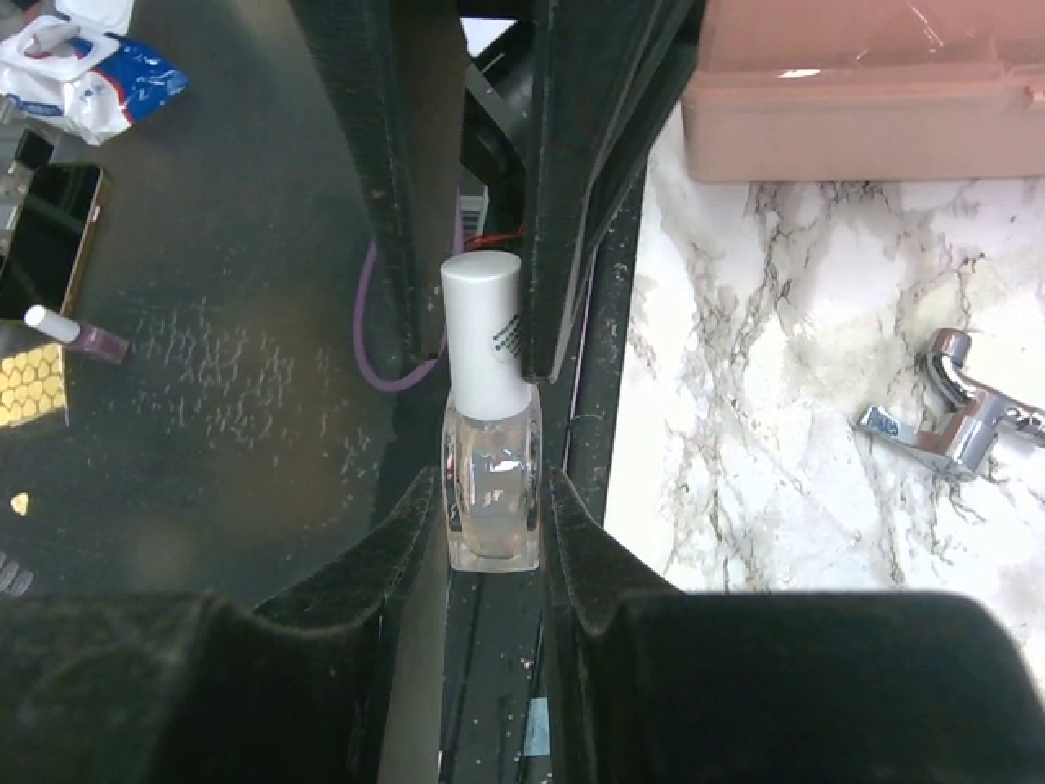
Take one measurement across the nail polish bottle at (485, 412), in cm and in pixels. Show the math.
True size ~ 1.9 cm
Opposite edges: (445, 412), (539, 412)
Size in pixels = 539 - 445 = 94 px
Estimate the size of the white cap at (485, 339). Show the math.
True size ~ 3.2 cm
Opposite edges: (479, 252), (492, 418)
Size in pixels = sqrt((492 - 479)**2 + (418 - 252)**2) = 167 px
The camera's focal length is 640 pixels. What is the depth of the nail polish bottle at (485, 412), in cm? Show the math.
Distance = focal length * true size / size in pixels = 640 * 1.9 / 94 = 12.9 cm
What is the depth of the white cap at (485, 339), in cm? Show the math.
Distance = focal length * true size / size in pixels = 640 * 3.2 / 167 = 12.3 cm
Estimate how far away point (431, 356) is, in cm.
13.0
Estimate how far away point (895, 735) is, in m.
0.030
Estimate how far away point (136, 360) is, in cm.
50.3
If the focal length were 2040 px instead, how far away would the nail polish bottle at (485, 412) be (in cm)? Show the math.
Distance = focal length * true size / size in pixels = 2040 * 1.9 / 94 = 41.2 cm
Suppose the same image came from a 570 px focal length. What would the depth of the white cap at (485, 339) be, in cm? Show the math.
Distance = focal length * true size / size in pixels = 570 * 3.2 / 167 = 10.9 cm
